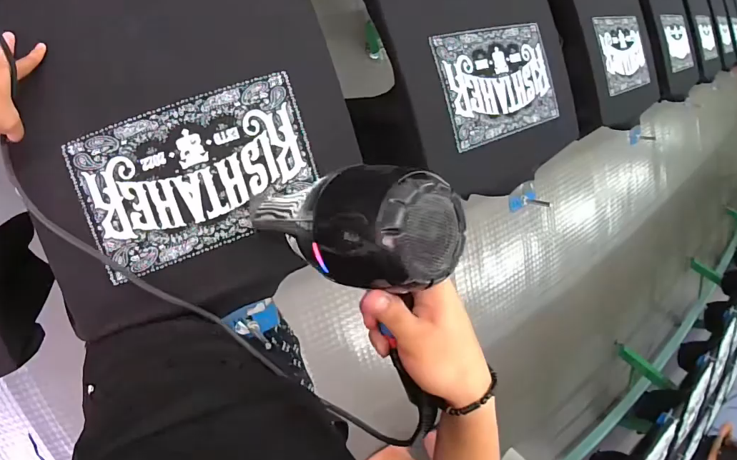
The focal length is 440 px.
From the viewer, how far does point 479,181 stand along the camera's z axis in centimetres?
69.5

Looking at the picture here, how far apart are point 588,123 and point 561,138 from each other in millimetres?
109

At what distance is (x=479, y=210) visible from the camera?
182.4cm

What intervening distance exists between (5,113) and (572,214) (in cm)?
235.0

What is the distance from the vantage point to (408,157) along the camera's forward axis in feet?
2.15

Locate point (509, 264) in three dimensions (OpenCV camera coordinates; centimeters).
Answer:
(66.2, 15.1, 196.7)

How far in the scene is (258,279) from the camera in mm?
551

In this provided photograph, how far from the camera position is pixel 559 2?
2.429ft

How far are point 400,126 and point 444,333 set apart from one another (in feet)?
1.37

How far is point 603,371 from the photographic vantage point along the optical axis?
105.54 inches

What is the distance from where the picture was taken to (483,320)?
1.94 meters

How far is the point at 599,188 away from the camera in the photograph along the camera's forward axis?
7.454ft

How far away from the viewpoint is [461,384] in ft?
0.98

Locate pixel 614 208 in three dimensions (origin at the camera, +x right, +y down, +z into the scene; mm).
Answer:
(1535, -132, 2397)

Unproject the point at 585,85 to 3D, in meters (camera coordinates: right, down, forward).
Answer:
(0.468, -0.290, 0.803)
